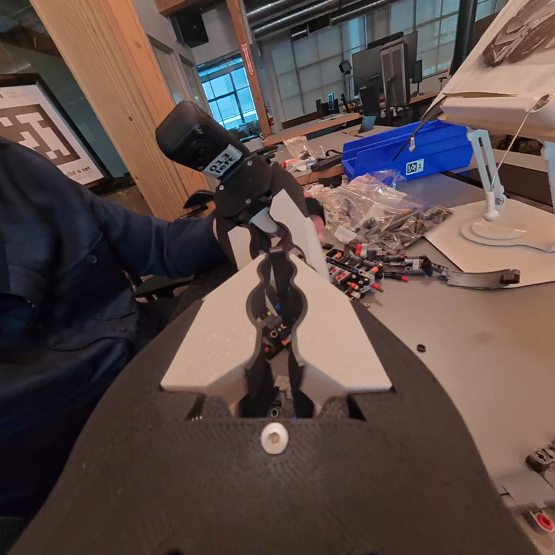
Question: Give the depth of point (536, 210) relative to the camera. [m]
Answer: 0.359 m

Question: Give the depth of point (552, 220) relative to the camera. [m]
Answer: 0.330 m

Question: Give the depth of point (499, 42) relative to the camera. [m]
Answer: 0.271 m

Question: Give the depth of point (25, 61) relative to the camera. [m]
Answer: 2.485 m

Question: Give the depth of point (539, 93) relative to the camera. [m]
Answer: 0.198 m

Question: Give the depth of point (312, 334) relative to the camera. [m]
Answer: 0.079 m

